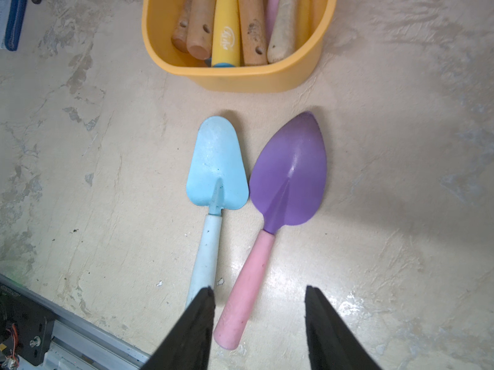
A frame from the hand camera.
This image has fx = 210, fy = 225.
<question>After rotating the frame by 180°, which direction from the wooden handle at [198, 43], right or left, would you look to find the purple shovel at [287, 181]?</question>
<answer>Left</answer>
<question>If you crop this photo from the bottom edge upward, is the wooden handle at [198, 43] the last of the two to be cut away, compared with the light blue shovel at [217, 188]?</question>
<answer>Yes</answer>
<question>Tracing a straight line with your finger from the purple shovel at [287, 181] toward the wooden handle at [198, 43], do you move right or left?</question>
<answer>Left</answer>
